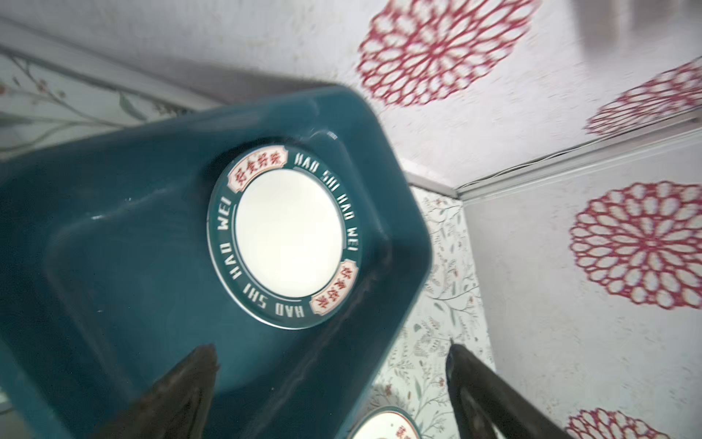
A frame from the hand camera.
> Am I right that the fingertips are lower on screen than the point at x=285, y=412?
No.
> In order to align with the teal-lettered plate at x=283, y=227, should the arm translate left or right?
Confirmed: left.
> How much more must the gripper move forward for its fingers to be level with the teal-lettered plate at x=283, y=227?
17.2cm along the approach axis.
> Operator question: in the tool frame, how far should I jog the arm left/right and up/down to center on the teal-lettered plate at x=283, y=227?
Move 4.8cm left and 4.0cm down.
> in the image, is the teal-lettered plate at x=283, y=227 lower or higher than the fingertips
In the image, the teal-lettered plate at x=283, y=227 appears higher than the fingertips.
